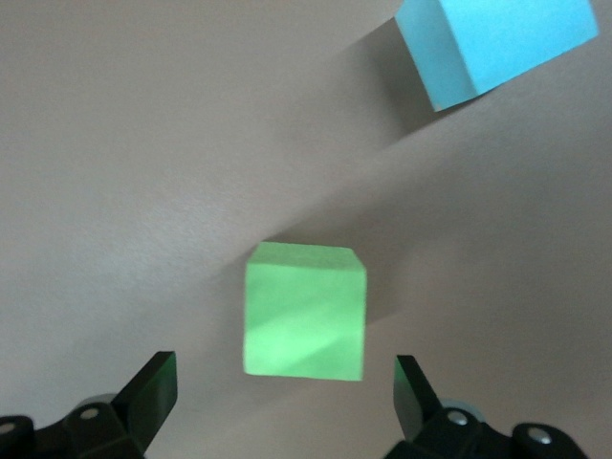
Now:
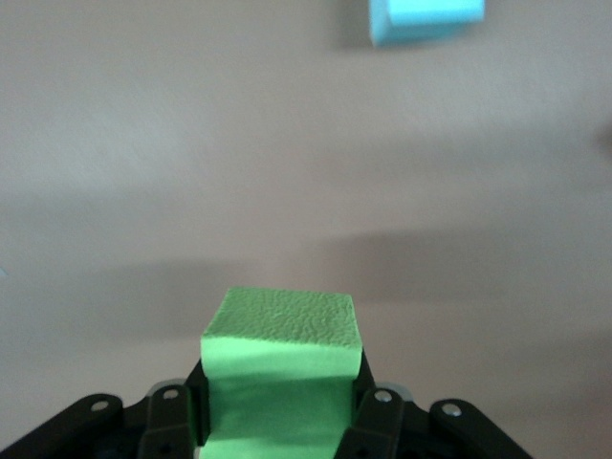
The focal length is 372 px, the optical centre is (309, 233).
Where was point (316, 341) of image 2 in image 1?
moved
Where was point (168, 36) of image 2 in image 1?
[209, 206]
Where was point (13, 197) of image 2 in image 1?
hidden
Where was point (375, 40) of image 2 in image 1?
[442, 110]
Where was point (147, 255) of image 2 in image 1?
[273, 441]
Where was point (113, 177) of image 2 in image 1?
[206, 374]
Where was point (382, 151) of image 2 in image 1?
[497, 227]
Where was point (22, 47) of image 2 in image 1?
[68, 281]
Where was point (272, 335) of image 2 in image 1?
moved
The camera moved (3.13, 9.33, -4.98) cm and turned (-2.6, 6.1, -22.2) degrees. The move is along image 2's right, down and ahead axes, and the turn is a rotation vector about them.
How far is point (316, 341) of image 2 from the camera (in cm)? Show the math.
Same point in image 1: it moved, so can't triangulate
Depth ~ 12.5 cm
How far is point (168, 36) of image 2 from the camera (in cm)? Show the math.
Same point in image 1: (209, 206)
Lens distortion: small
Without the rotation = (209, 206) rotated by (2.6, -6.1, 22.2) degrees = (187, 143)
Disparity in y = 143 - 36 = 107 px
Pixels from centre = 143 - 233 = -90 px
Depth = (focal length * move down - pixels from centre * move ahead) / disparity = (372 * 9.33 - (-90) * (-4.98)) / 107 = (3470.76 - 448.2) / 107 = 3022.56 / 107 = 28.2 cm
